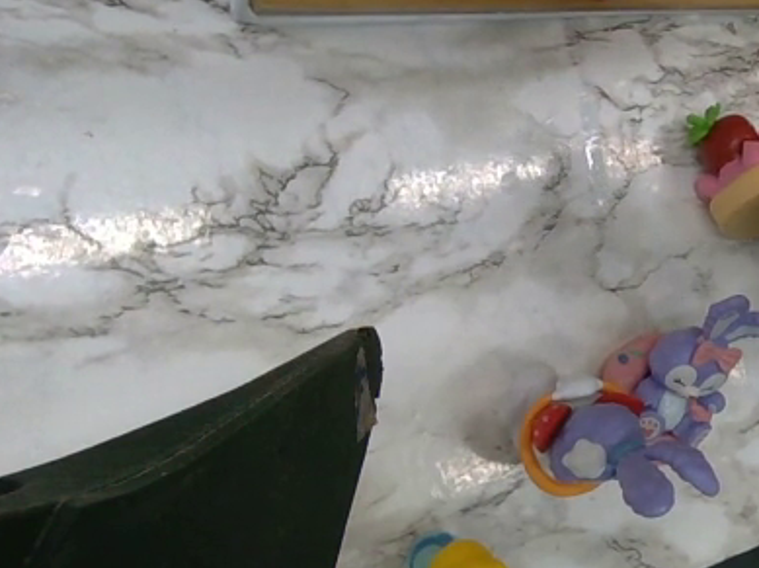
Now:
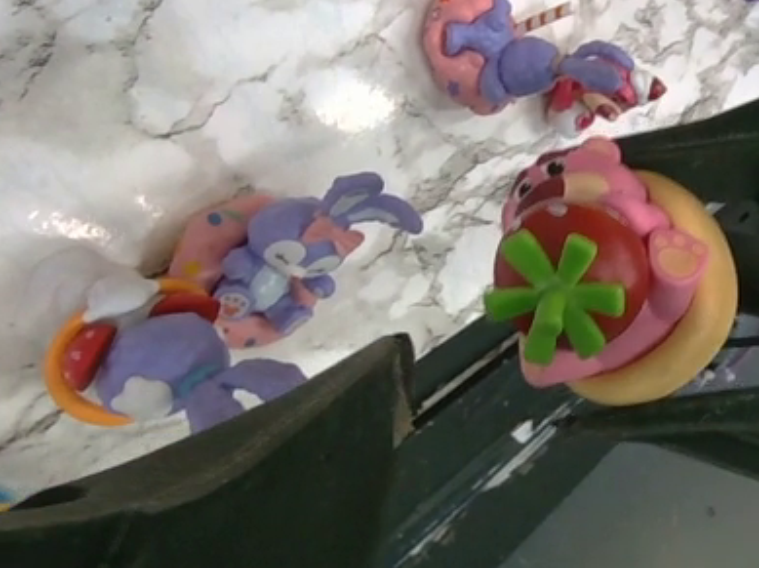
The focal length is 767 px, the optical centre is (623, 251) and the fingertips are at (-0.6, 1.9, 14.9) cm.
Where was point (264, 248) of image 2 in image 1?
[664, 375]
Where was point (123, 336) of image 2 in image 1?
[576, 412]
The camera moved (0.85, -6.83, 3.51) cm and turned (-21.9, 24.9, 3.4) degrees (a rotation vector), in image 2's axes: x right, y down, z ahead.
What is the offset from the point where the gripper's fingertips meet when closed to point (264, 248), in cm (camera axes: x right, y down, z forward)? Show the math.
Match in image 1: (664, 375)
Lens distortion: small
Without the rotation = (664, 375) rotated by (21.9, -24.9, -3.4) degrees = (308, 79)
Shift in y = 79 - 248 = -169 px
Pixels from centre = 79 - 251 = -172 px
Depth = (focal length · move down - pixels from centre · move ahead) / shift = (767 · (-6.83) - (-172) · 3.51) / (-169) = (-5238.61 - (-603.72)) / (-169) = -4634.89 / (-169) = 27.4 cm
Right of the camera = (x - centre x) · depth / focal length = (264 - 623) · 27.4 / 767 = -12.8 cm
Down from the camera = (y - centre y) · depth / focal length = (248 - 251) · 27.4 / 767 = -0.1 cm
Offset = (right, down, depth) - fingertips = (-12.8, -0.1, 27.4) - (-0.6, 1.9, 14.9) = (-12.2, -2.0, 12.5) cm
Between the fingers? no
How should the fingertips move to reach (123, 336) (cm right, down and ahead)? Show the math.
Match in image 1: (576, 412)
Lens distortion: small
Without the rotation = (576, 412) rotated by (21.9, -24.9, -3.4) degrees = (208, 126)
Shift in y = 126 - 336 = -210 px
Pixels from centre = 126 - 251 = -125 px
Depth = (focal length · move down - pixels from centre · move ahead) / shift = (767 · (-6.83) - (-125) · 3.51) / (-210) = (-5238.61 - (-438.75)) / (-210) = -4799.86 / (-210) = 22.9 cm
Right of the camera ≈ -15.1 cm
Down from the camera ≈ 2.6 cm
Offset = (right, down, depth) - fingertips = (-15.1, 2.6, 22.9) - (-0.6, 1.9, 14.9) = (-14.5, 0.7, 8.0) cm
Between the fingers? no
